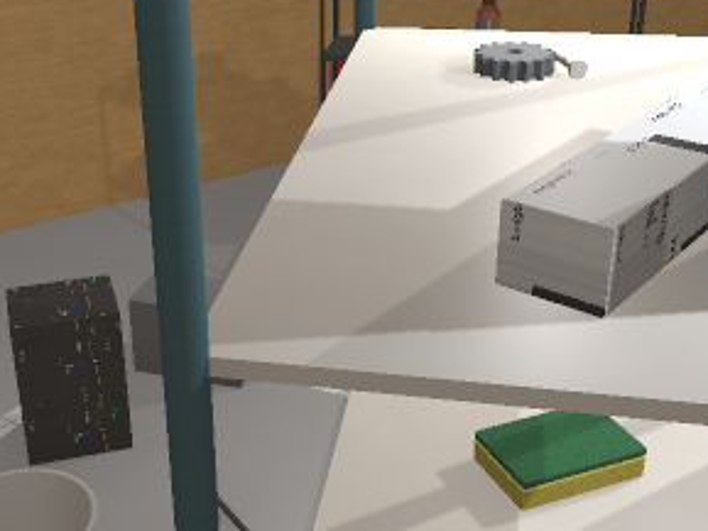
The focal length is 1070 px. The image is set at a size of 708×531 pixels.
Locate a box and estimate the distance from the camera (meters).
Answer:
(621, 204), 0.408 meters

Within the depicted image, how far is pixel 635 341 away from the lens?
0.390 metres

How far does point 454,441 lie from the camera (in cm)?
81.2

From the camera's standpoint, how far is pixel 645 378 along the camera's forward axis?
1.210ft

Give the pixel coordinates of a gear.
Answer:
[513,62]

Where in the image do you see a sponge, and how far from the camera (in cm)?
(557, 456), 75.7 cm

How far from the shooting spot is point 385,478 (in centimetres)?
77.0

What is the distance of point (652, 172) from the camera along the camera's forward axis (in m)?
0.437

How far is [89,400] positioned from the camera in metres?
0.774

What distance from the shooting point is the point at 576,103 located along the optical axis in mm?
632
